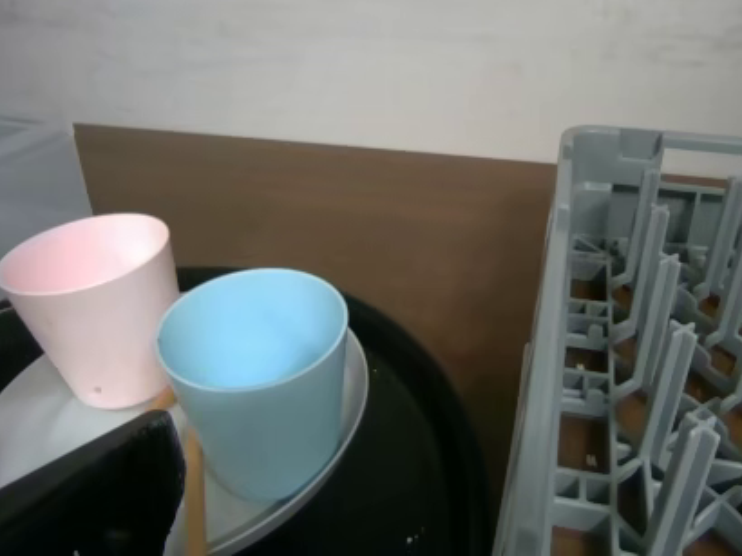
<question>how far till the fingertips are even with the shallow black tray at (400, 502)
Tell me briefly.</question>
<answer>About 0.12 metres.</answer>
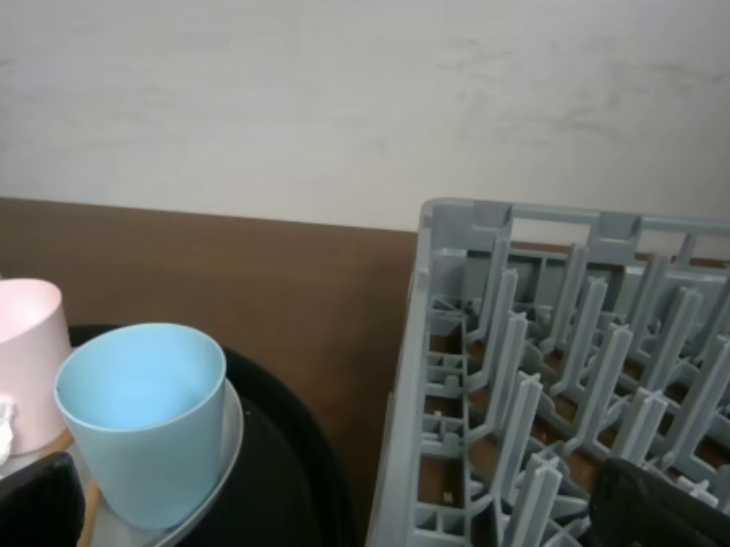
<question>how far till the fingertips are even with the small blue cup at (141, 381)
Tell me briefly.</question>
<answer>About 0.16 metres.</answer>
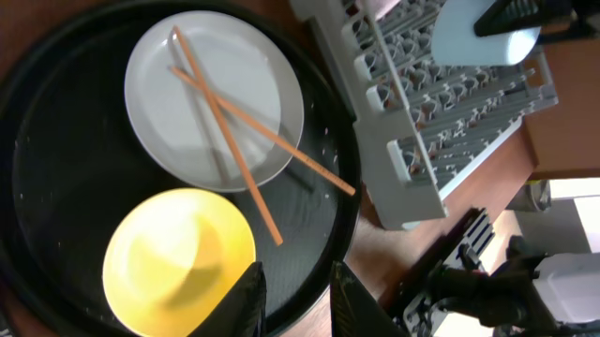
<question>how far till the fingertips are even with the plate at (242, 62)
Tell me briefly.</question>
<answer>About 0.30 metres.</answer>
